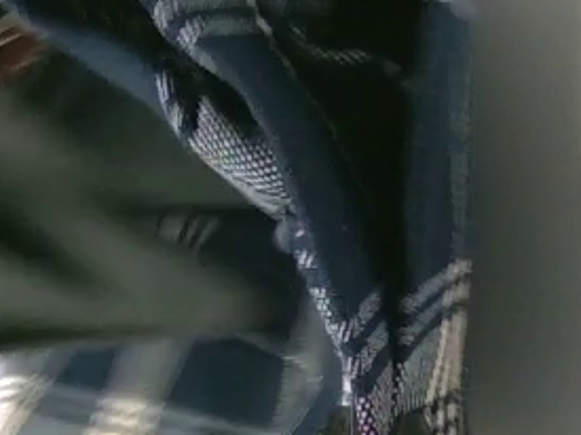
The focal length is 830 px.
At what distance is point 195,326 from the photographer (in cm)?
20.0

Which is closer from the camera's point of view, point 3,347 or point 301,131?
point 301,131

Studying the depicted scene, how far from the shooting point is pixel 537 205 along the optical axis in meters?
0.200

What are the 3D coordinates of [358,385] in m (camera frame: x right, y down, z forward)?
(0.010, 0.025, 0.126)

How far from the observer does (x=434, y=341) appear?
137 millimetres

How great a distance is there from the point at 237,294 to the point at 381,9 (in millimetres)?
72

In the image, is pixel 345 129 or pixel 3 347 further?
pixel 3 347

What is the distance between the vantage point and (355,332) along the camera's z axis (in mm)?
129

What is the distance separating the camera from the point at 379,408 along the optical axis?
0.128m

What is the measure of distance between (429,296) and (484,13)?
97 mm

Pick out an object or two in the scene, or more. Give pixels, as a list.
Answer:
- plaid skirt [358, 229]

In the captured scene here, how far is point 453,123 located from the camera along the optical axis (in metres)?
0.155

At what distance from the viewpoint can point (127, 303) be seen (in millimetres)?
198

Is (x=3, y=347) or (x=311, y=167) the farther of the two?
(x=3, y=347)

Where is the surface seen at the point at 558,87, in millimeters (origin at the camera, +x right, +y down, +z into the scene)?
(61, -30, 190)

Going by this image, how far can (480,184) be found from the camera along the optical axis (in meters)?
0.217

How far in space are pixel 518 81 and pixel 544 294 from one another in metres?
0.052

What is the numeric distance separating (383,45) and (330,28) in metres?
0.011
